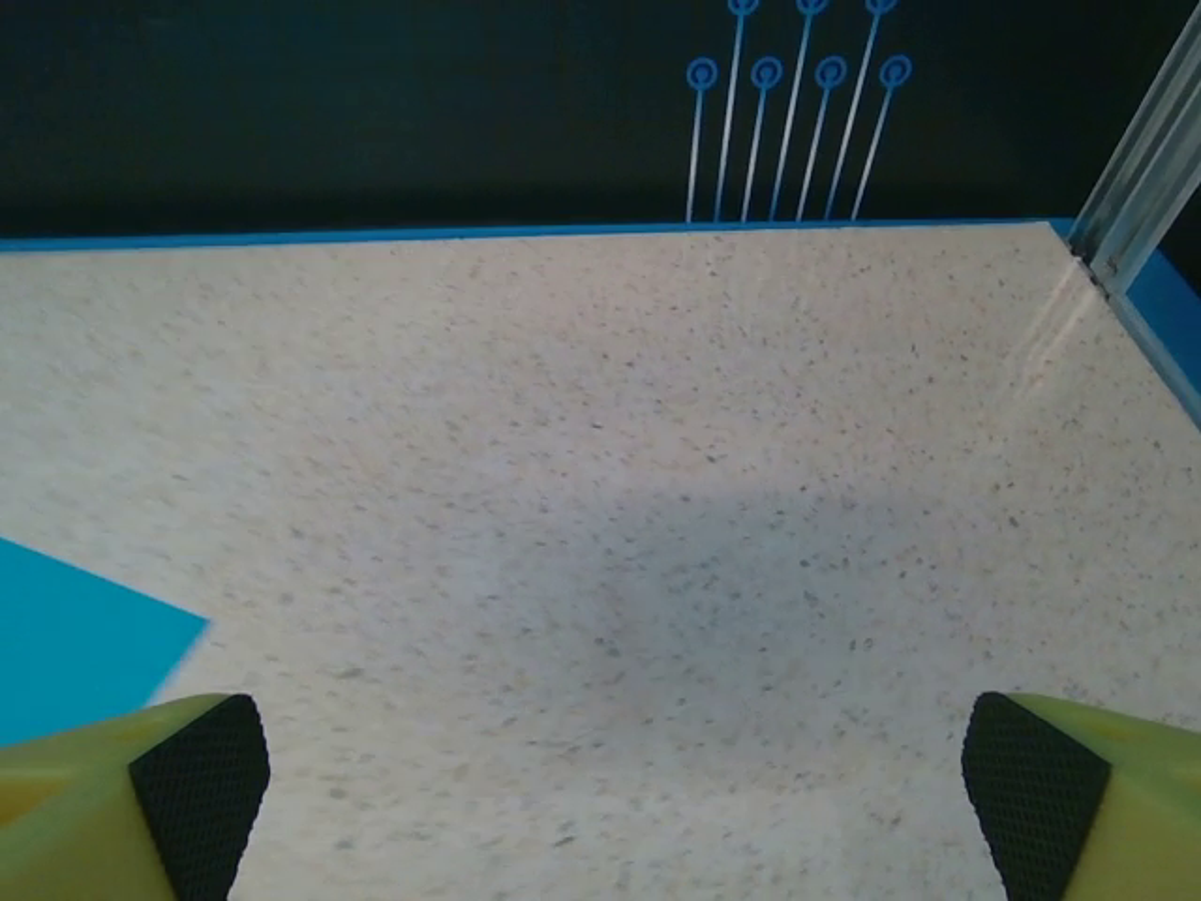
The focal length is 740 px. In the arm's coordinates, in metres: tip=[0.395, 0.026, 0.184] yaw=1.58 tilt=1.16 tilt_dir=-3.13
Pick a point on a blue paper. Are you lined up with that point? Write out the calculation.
Blue paper: at (89, 646)
Spot straight below the gripper: below the picture
Offset right in the picture ≈ -0.208 m
Offset up in the picture ≈ 0.096 m
Picture right, in the arm's axes = (cos(yaw), sin(yaw)) = (cos(1.58), sin(1.58)) = (-0.009, 1.000)
Picture up, in the arm's axes = (-sin(yaw), cos(yaw)) = (-1.000, -0.009)
Move = offset right × picture right + offset up × picture up = -0.208 × (-0.009, 1.000) + 0.096 × (-1.000, -0.009) = (-0.094, -0.209) m
Target = tip + move = (0.395, 0.026) + (-0.094, -0.209) = (0.301, -0.183) m
Length of the move = √((-0.094)² + (-0.209)²) = 0.229 m
Lined up (within 0.02 m)? 0.229 ≥ 0.02, so no
